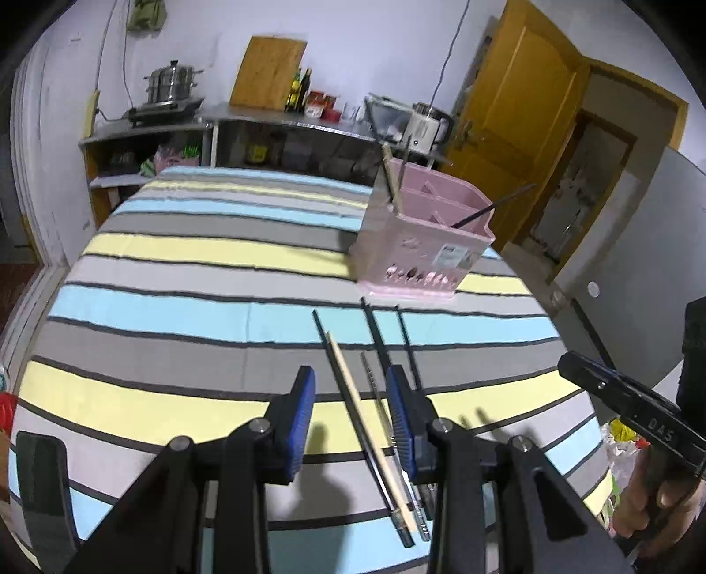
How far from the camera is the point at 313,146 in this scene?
1.287m

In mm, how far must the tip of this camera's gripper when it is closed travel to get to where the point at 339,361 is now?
110

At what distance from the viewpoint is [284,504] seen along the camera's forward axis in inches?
5.77

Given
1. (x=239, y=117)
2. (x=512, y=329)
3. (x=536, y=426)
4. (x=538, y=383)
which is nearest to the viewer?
(x=536, y=426)

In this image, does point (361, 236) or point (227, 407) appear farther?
point (361, 236)

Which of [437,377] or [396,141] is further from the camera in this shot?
[396,141]

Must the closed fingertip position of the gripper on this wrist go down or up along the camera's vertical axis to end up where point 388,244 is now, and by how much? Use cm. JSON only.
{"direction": "up", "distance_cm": 9.6}

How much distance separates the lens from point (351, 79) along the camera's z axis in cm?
111.9

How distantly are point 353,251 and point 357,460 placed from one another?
0.847 feet

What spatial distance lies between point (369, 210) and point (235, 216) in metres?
0.192

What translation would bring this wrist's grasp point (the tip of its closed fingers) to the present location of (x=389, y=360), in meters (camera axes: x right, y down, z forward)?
(0.039, 0.021, 0.126)

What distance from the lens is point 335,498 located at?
0.520 feet

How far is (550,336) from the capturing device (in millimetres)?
361

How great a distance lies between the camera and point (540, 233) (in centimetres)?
279.9

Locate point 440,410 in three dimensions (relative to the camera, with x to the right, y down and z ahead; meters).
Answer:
(0.085, 0.102, 0.231)

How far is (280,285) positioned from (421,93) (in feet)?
5.284

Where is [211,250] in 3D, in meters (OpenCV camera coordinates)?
(-0.166, -0.063, 0.293)

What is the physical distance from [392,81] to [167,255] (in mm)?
1557

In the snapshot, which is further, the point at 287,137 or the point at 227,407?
the point at 287,137

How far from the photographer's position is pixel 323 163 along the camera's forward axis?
1.365 meters

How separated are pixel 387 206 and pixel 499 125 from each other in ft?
4.691

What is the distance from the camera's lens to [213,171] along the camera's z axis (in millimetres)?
477

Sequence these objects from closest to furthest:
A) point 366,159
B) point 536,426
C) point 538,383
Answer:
point 536,426, point 538,383, point 366,159

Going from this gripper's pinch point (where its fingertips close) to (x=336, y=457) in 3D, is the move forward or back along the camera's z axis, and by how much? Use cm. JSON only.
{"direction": "forward", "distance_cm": 5.1}

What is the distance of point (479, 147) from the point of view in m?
1.184

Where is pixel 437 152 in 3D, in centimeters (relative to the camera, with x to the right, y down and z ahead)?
(44.9, -76.2, 118.0)
